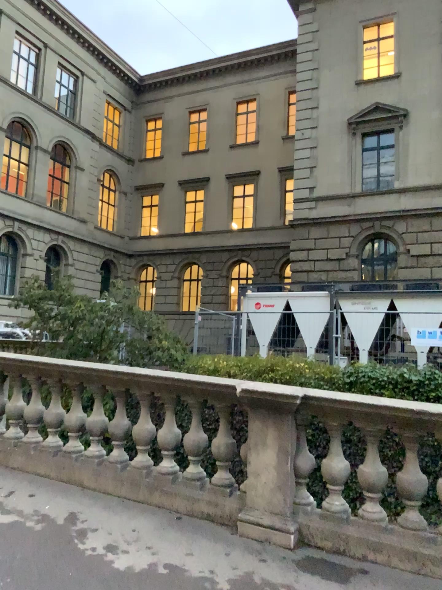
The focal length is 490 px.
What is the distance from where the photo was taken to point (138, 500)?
395 cm

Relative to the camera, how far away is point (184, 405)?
4.09 metres

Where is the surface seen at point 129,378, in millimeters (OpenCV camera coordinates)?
(-784, 768, 4223)

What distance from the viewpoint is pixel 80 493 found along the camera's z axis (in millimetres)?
4059

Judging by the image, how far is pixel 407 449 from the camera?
3262 mm

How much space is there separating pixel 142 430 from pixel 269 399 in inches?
49.1

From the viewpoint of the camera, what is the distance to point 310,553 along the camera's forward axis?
3295 millimetres

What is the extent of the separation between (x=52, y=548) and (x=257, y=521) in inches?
54.2

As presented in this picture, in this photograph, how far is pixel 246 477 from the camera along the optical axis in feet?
11.9

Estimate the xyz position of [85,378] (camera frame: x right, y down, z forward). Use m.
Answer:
(-1.23, 0.81, 4.47)

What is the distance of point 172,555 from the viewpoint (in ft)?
10.3

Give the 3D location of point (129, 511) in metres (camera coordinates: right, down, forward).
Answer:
(-0.70, 1.70, 3.75)

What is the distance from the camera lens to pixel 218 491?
3811 millimetres

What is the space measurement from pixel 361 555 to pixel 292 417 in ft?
3.22

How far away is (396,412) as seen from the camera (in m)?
3.25

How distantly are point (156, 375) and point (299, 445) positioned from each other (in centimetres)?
130
